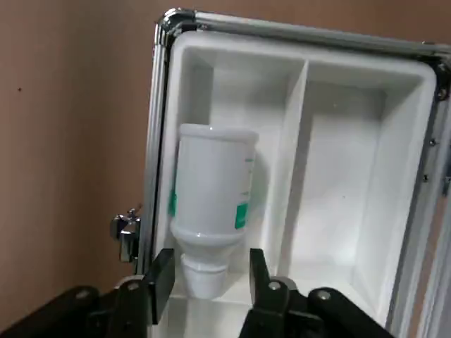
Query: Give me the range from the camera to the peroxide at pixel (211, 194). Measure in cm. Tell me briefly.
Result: The distance from the camera to the peroxide at pixel (211, 194) is 14.3 centimetres.
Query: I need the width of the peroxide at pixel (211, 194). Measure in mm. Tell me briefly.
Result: Side to side, the width of the peroxide at pixel (211, 194) is about 43 millimetres.
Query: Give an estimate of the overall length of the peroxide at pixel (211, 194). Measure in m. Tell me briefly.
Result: The estimated length of the peroxide at pixel (211, 194) is 0.098 metres.
